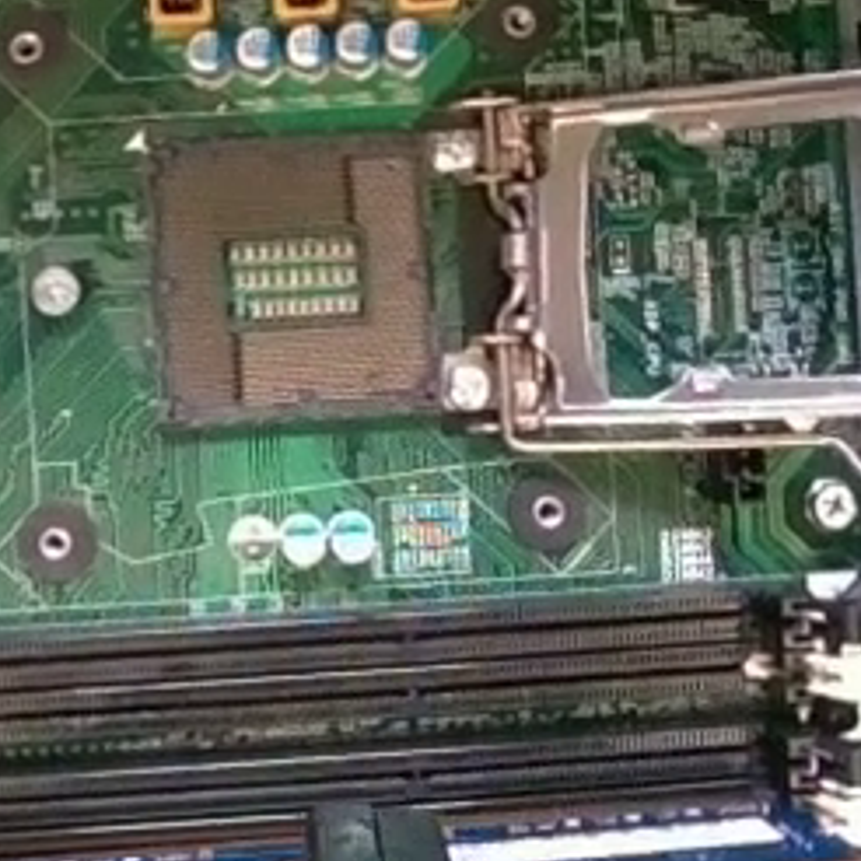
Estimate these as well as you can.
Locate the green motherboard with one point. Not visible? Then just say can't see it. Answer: <33, 449>
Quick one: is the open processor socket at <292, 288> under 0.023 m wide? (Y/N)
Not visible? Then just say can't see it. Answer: N
